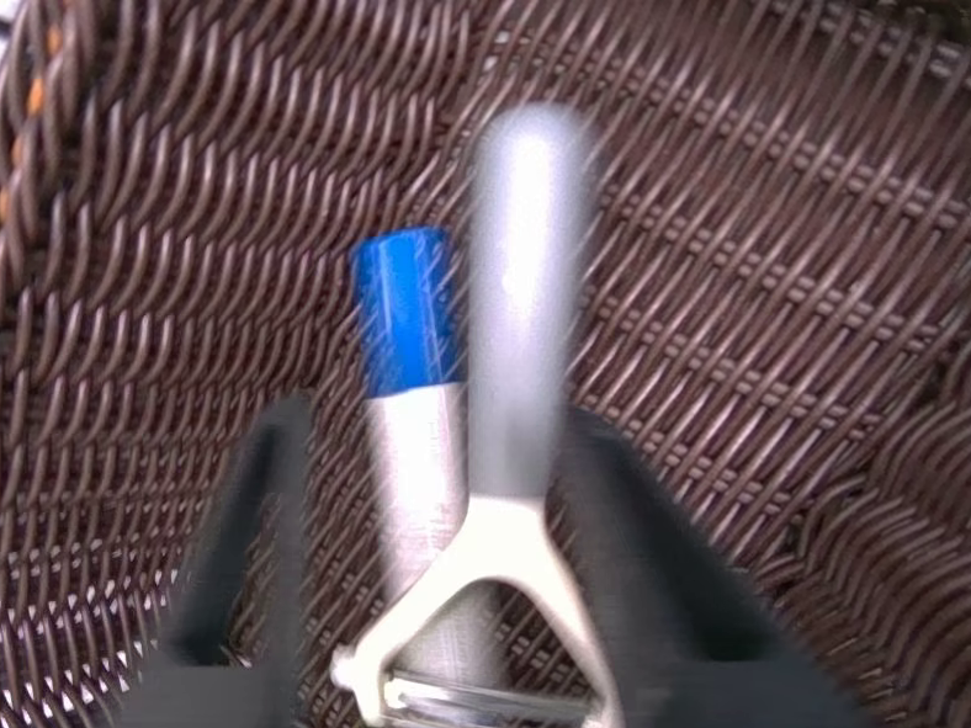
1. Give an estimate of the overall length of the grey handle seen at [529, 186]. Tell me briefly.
My estimate is 89 mm.
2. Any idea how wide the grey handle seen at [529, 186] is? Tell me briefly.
24 mm or so.
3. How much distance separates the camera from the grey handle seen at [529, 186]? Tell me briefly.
About 175 mm from the camera.
